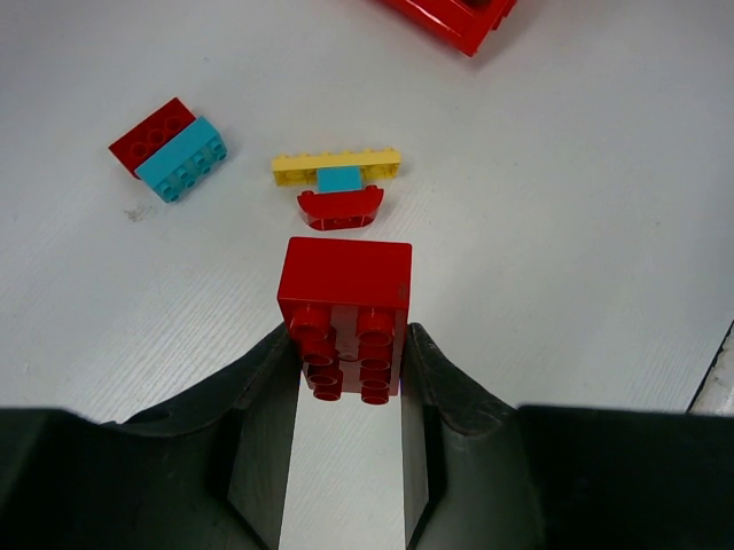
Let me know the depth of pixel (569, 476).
31mm
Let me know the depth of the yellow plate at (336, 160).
329mm
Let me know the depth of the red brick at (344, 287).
105mm
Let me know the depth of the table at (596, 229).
369mm
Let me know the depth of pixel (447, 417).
73mm
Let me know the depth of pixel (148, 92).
358mm
